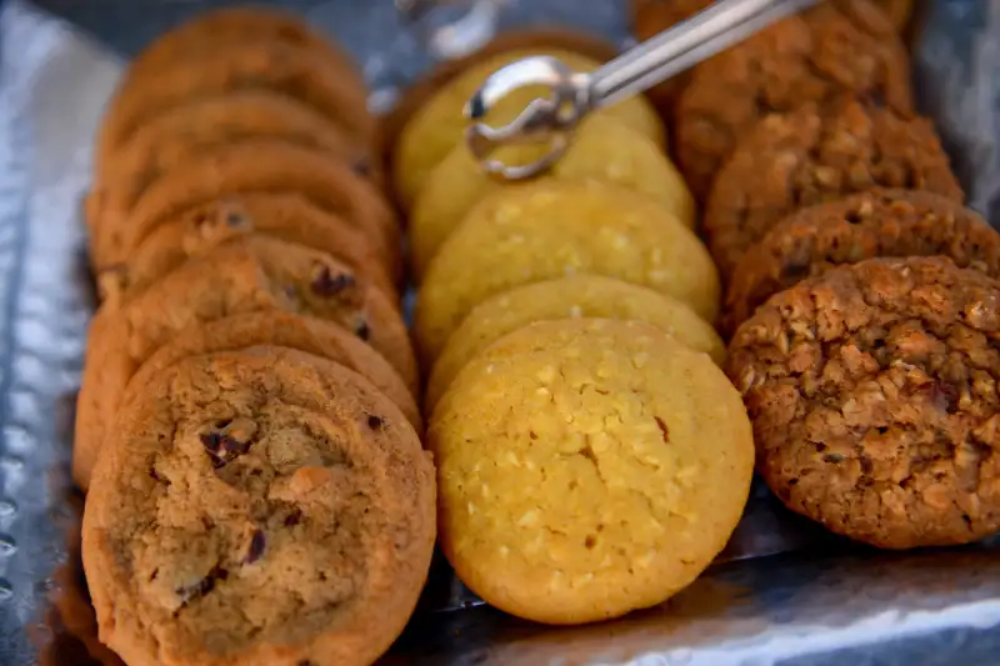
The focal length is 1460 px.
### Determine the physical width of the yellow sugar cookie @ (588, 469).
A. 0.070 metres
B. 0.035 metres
A

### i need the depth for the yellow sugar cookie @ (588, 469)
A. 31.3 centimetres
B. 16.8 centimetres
A

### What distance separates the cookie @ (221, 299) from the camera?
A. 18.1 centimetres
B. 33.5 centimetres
B

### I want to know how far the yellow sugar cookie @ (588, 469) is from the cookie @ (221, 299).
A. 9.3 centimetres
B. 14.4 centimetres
A

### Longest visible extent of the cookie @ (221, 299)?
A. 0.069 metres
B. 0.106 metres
A

